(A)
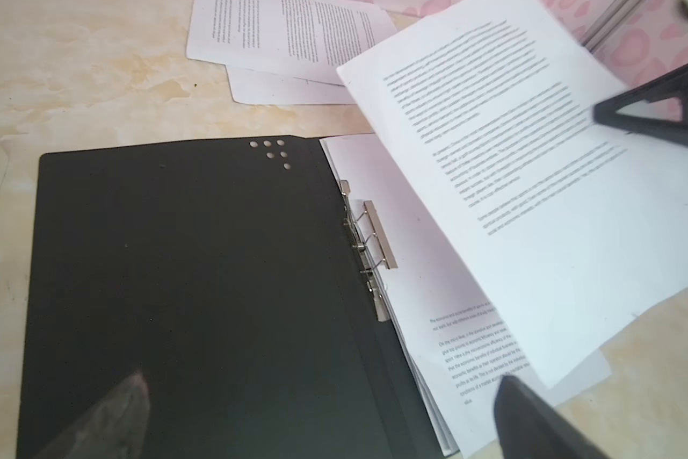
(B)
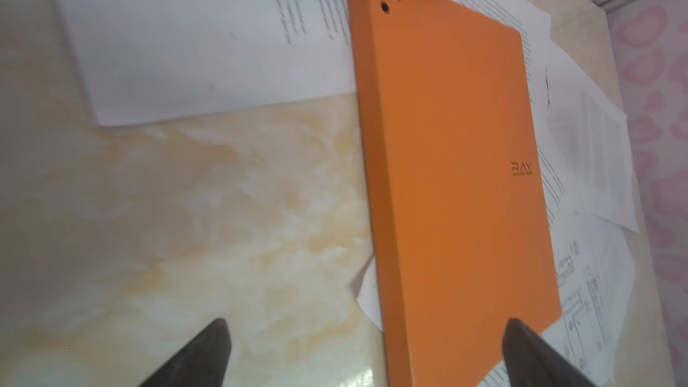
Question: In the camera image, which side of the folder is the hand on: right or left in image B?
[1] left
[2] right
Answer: 1

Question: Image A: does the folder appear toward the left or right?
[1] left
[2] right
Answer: 1

